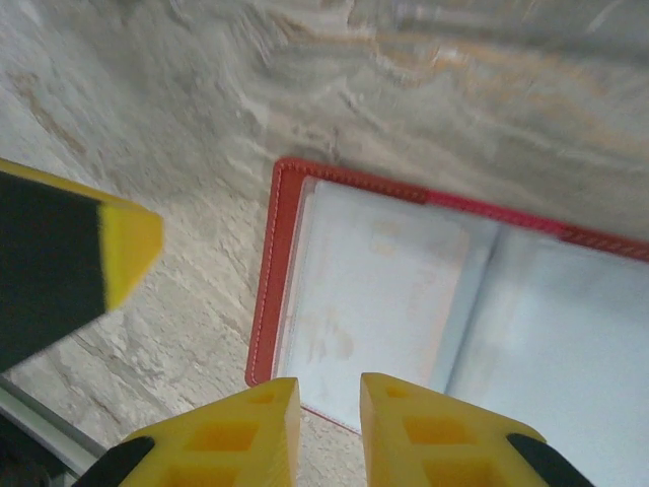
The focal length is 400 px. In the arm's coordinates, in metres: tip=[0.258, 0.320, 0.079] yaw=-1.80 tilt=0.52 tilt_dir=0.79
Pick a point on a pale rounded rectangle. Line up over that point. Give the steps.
Pale rounded rectangle: at (380, 289)
Going straight down, the gripper lands at: (397, 317)
Error right in the image ≈ -0.006 m
Error up in the image ≈ 0.010 m
Image right, in the arm's axes = (cos(yaw), sin(yaw)) = (cos(-1.80), sin(-1.80)) = (-0.227, -0.974)
Image up, in the arm's axes = (-sin(yaw), cos(yaw)) = (0.974, -0.227)
Move = error right × image right + error up × image up = -0.006 × (-0.227, -0.974) + 0.010 × (0.974, -0.227) = (0.011, 0.004) m
Goal = tip + move = (0.258, 0.320) + (0.011, 0.004) = (0.269, 0.324) m
Length of the move = √(0.011² + 0.004²) = 0.012 m
Already lined up (within 0.02 m)? 0.012 < 0.02, so yes
